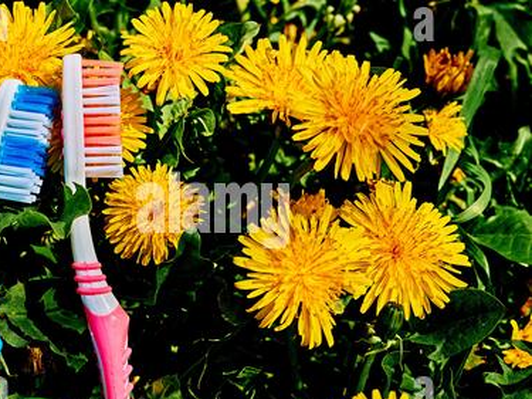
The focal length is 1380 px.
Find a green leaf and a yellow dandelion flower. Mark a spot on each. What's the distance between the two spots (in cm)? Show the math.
Green leaf: at (473, 101), depth: about 52.5 cm
Yellow dandelion flower: at (302, 271), depth: about 44.1 cm
Difference across the image: about 9.4 cm
Depth difference = 52.5 - 44.1 = 8.4 cm
Distance = sqrt(difference across the image^2 + depth difference^2) = sqrt(9.4^2 + 8.4^2) = 12.6 cm
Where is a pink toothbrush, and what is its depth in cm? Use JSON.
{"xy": [97, 162], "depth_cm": 46.4}
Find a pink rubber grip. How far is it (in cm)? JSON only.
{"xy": [114, 361], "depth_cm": 45.8}
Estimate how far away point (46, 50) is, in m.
0.469
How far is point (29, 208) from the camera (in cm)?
47.2
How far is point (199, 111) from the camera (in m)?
0.479
